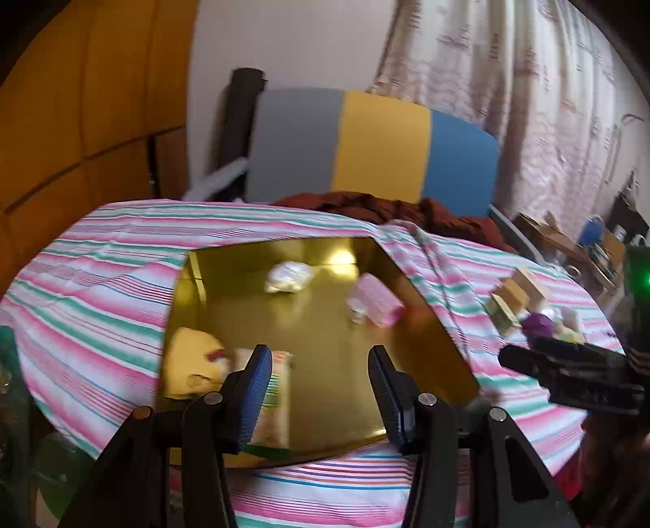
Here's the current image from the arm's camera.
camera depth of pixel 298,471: 0.16 meters.
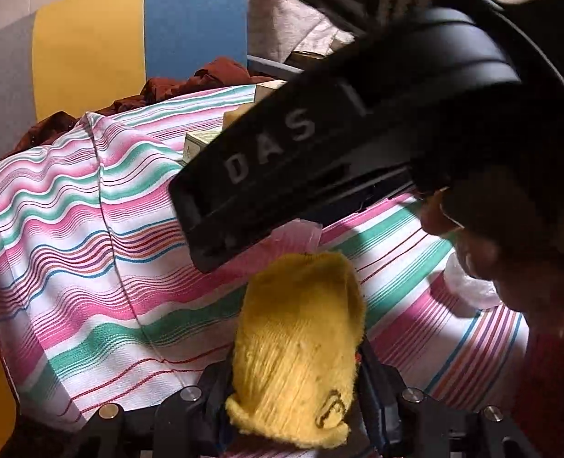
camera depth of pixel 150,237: 0.17 meters.
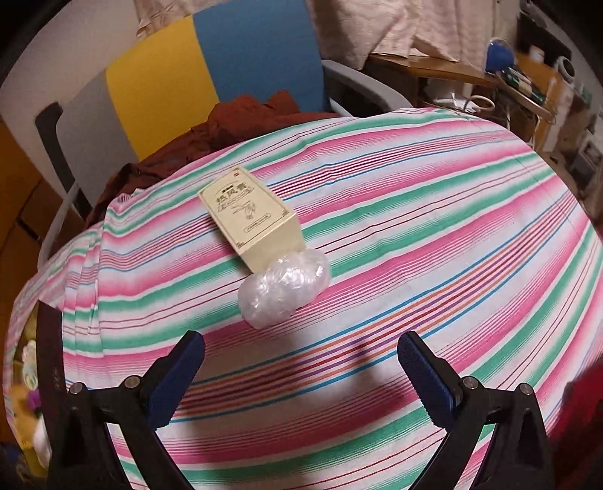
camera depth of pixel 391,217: 0.21 meters.
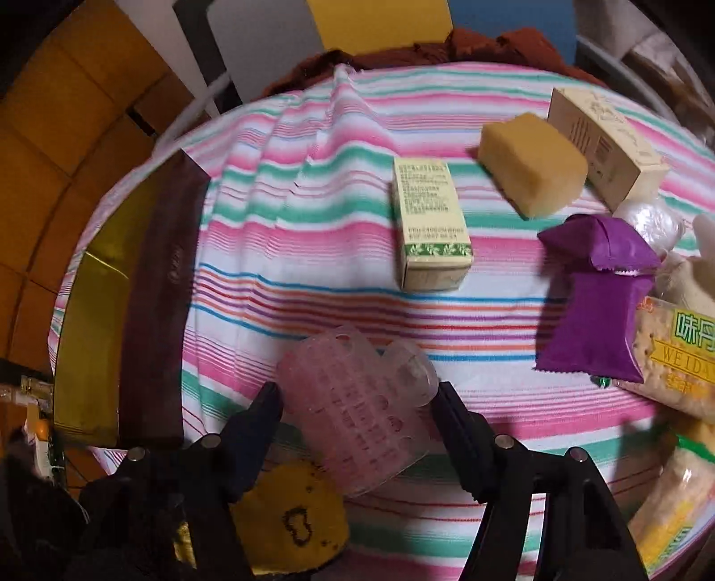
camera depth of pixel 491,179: 0.16 meters.
